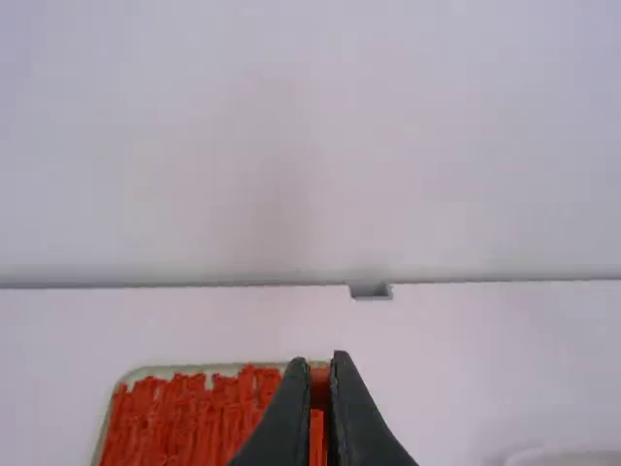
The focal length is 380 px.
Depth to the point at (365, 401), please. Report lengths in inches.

About 2.7 inches.

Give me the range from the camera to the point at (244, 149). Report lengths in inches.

About 17.7 inches.

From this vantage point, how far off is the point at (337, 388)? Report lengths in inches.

About 2.9 inches.

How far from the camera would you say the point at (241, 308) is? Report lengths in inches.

About 20.9 inches.

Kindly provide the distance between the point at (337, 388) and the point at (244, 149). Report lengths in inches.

About 16.1 inches.

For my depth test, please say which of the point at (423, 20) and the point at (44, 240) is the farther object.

The point at (44, 240).

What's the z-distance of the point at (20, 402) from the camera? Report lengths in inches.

About 15.7 inches.

